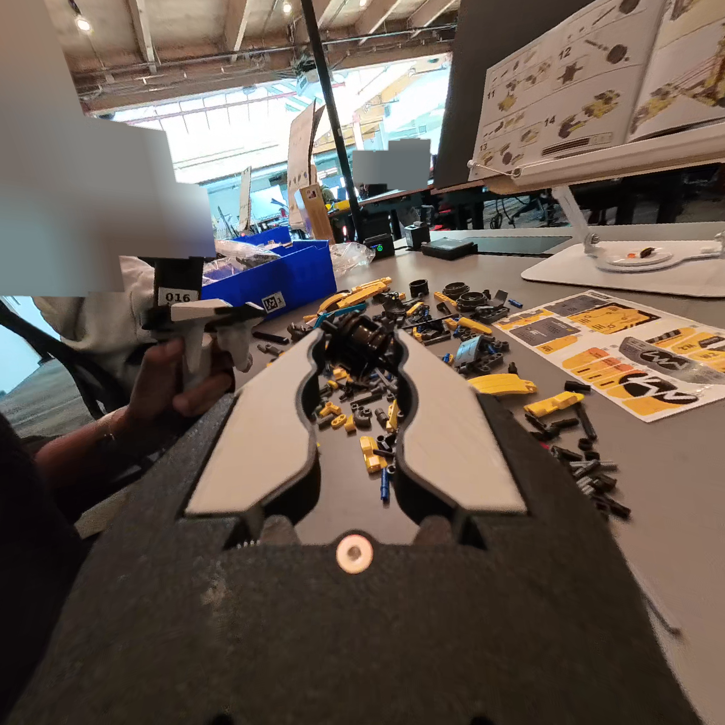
depth reading for the black wheel assembly @ (363, 337) - 13.5 cm
depth reading for point (635, 273) - 36.3 cm
depth reading for point (293, 236) - 229.3 cm
